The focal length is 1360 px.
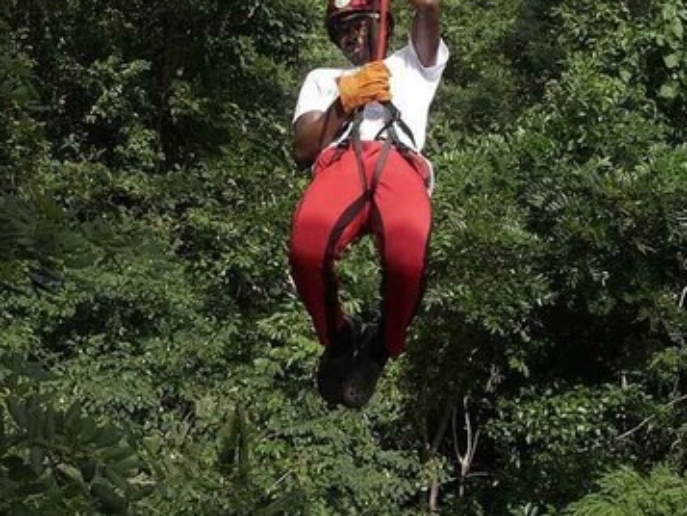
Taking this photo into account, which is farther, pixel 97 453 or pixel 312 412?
pixel 312 412

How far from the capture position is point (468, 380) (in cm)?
881

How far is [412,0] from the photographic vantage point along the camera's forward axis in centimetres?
344

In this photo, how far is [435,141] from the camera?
33.3 feet

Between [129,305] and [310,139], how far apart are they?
4978 mm

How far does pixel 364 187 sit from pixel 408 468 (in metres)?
5.21

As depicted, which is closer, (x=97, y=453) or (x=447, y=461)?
(x=97, y=453)

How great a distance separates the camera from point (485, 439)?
31.1 ft

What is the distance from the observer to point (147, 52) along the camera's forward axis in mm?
10637

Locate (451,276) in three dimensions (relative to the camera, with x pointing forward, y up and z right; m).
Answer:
(8.00, -0.10, 0.63)

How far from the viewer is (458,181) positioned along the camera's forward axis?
8087 millimetres

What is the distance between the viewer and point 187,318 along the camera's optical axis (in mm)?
8394

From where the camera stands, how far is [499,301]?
787cm

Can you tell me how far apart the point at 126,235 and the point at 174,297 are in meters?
5.56

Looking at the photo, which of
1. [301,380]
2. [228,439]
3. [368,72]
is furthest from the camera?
[301,380]

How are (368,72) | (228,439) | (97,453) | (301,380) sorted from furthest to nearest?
(301,380)
(228,439)
(368,72)
(97,453)

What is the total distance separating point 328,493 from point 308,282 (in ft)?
14.7

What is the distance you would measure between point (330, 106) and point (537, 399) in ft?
16.8

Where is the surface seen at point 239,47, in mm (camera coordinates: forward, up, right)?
(10561, 1647, -811)

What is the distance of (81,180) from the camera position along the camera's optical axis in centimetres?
912

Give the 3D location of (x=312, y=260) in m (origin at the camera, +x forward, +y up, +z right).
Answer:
(3.54, -0.01, -0.08)

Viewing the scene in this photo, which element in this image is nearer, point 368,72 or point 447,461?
point 368,72

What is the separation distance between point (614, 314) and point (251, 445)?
2.75 meters
